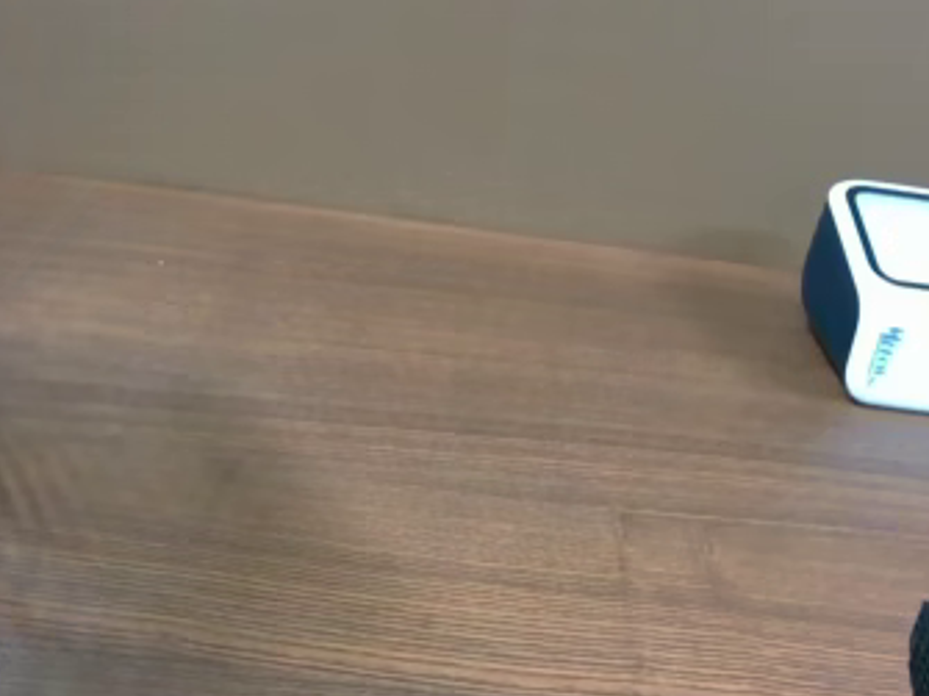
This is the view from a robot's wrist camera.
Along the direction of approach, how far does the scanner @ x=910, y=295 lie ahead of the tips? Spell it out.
Three hundred fifty-six millimetres.

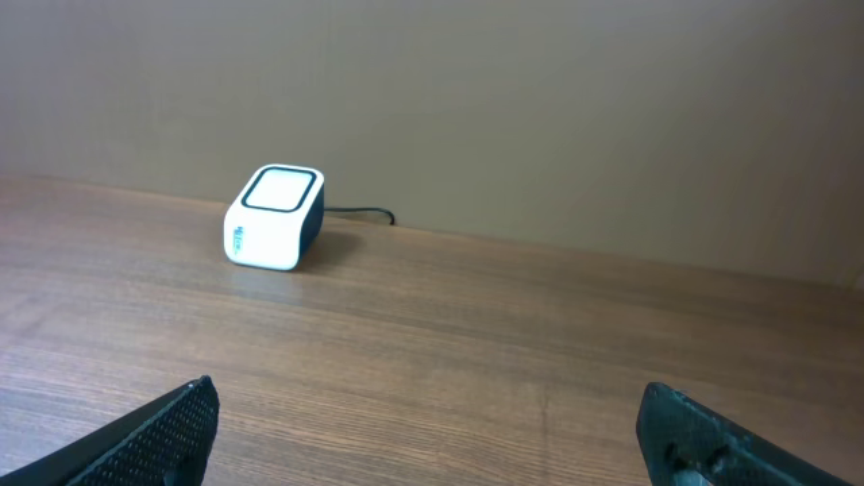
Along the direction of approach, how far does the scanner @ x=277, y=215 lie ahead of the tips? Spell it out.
Three hundred eighty millimetres.

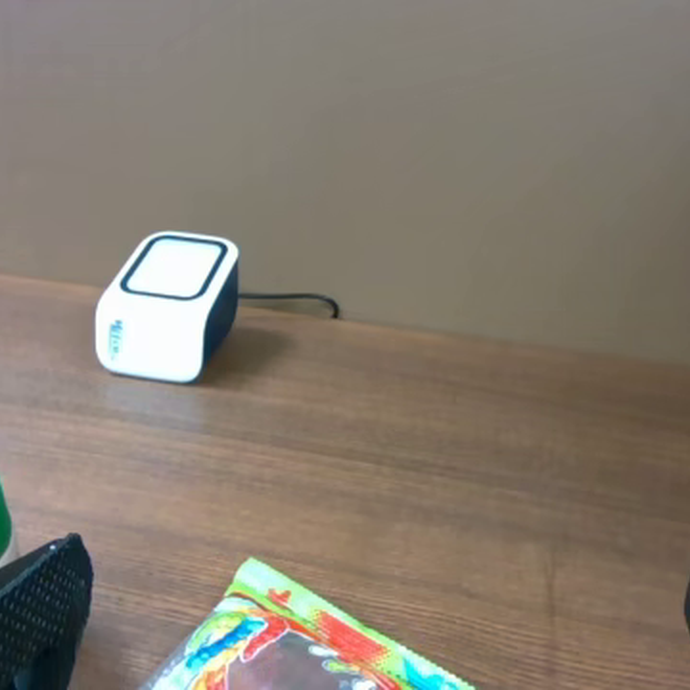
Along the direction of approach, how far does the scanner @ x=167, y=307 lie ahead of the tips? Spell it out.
Three hundred seventy-six millimetres.

